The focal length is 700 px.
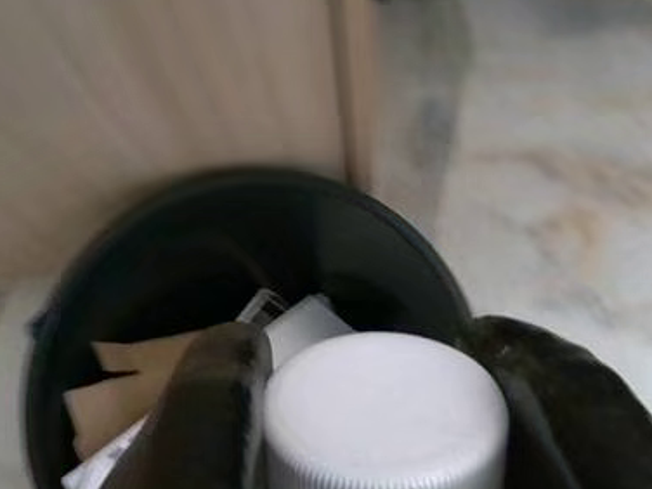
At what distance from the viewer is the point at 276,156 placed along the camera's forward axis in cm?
49.7

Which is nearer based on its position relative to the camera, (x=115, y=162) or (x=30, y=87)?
(x=30, y=87)

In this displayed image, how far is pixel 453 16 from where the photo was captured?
34.35 inches

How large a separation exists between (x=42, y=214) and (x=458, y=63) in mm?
514

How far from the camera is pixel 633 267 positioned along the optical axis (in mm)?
726

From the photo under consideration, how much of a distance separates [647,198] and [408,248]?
0.411m

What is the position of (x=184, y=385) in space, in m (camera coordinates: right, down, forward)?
(-0.015, 0.015, 0.071)

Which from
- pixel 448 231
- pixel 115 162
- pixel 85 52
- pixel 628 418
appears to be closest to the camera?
pixel 628 418

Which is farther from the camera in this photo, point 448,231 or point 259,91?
point 448,231

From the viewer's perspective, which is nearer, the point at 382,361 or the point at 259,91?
the point at 382,361

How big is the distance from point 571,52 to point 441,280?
0.513m

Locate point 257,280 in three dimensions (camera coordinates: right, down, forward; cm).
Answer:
(-6.0, 3.1, 60.7)

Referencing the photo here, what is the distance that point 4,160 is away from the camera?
456 millimetres

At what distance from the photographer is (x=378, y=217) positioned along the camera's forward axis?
46.4cm

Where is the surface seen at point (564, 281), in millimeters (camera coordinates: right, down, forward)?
(240, 39, 726)

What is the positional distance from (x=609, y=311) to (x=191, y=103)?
0.488 meters

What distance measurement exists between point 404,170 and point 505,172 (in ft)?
0.354

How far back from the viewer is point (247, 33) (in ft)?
1.179

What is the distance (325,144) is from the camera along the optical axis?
1.592 ft

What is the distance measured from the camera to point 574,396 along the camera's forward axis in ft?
0.232

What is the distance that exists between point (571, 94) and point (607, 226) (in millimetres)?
169

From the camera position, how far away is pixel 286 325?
58.0cm

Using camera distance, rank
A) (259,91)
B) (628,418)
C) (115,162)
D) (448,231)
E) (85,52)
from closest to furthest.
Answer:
(628,418), (85,52), (259,91), (115,162), (448,231)
